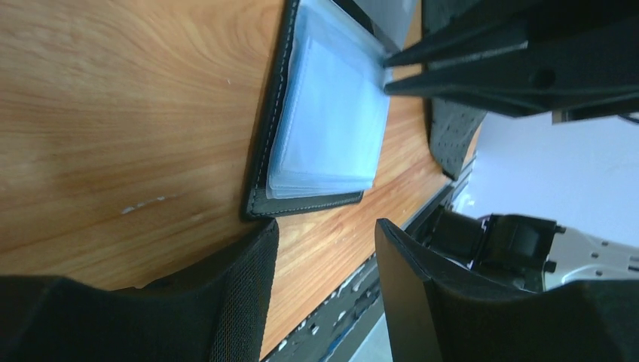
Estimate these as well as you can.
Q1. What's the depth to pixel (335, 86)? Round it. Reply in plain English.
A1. About 14 cm from the camera.

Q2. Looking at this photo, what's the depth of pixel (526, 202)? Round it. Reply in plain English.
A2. Somewhere near 67 cm.

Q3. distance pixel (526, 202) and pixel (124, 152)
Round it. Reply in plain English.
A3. It comes to 75 cm.

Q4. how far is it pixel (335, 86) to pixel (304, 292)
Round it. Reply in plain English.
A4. Somewhere around 13 cm.

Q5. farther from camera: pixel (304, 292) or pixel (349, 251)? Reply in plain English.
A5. Farther: pixel (349, 251)

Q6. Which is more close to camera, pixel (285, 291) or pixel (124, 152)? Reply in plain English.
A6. Looks like pixel (124, 152).

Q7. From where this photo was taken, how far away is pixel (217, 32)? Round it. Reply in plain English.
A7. It's roughly 10 cm from the lens.

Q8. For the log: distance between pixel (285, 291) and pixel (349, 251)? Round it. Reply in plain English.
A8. 8 cm or so.

